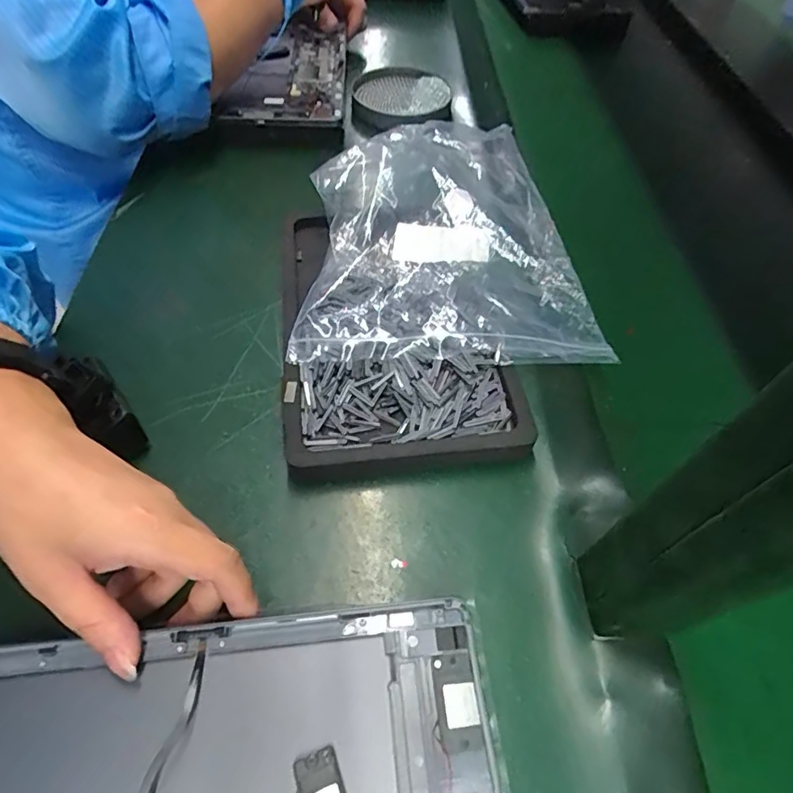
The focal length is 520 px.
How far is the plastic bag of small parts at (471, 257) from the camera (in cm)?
41.5
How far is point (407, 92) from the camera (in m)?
0.561
